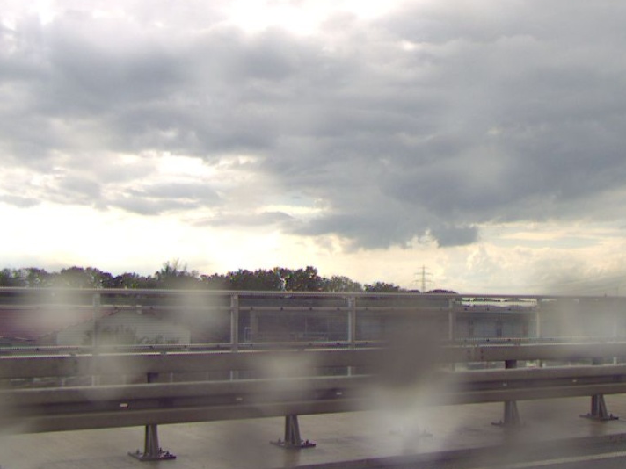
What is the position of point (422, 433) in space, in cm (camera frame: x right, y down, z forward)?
(100, 177, 795)

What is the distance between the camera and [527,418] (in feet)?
29.5

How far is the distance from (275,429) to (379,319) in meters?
49.5

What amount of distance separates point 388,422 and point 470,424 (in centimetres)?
81

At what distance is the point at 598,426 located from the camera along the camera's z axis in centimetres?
870

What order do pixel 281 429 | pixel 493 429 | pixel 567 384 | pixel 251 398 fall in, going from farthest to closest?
pixel 567 384 > pixel 493 429 > pixel 281 429 > pixel 251 398

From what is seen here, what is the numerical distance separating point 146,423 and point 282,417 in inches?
50.6

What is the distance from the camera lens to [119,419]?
21.4 ft

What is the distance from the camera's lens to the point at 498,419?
352 inches

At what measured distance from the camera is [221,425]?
7942mm

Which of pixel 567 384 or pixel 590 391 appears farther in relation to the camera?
pixel 590 391

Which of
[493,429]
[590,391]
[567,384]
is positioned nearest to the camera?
[493,429]

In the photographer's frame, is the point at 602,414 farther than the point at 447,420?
Yes

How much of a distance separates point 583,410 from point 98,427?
5.33m

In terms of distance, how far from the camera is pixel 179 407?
6.75 metres

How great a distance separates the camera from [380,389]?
25.9 ft

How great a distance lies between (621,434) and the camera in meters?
8.67

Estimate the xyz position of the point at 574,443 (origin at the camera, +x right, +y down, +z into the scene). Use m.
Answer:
(2.47, 1.90, 8.19)

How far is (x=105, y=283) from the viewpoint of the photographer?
10.0 m

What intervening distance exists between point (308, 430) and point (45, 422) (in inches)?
104

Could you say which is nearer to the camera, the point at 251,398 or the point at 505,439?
the point at 251,398

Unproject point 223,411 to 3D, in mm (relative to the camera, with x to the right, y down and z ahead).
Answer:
(-737, 1400, 7037)

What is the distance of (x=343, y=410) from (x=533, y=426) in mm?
1941
